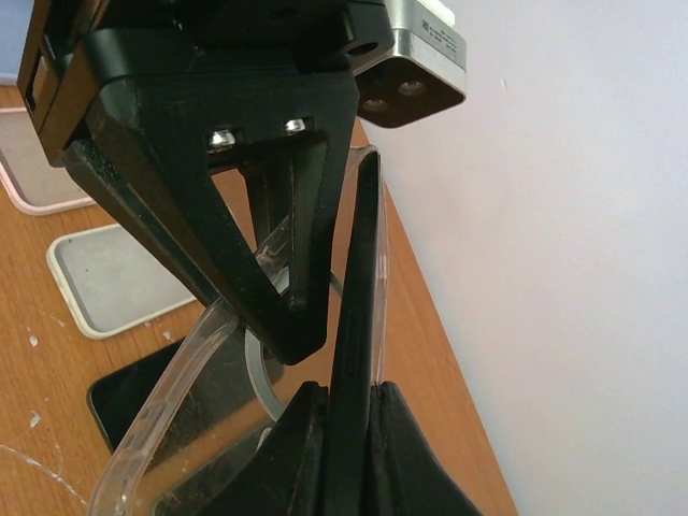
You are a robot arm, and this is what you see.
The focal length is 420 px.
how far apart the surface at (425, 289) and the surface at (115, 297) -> 0.396 metres
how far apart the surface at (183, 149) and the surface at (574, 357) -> 0.532 metres
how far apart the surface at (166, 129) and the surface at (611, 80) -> 0.471 metres
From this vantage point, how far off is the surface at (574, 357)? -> 0.493 metres
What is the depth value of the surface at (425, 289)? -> 0.584 metres
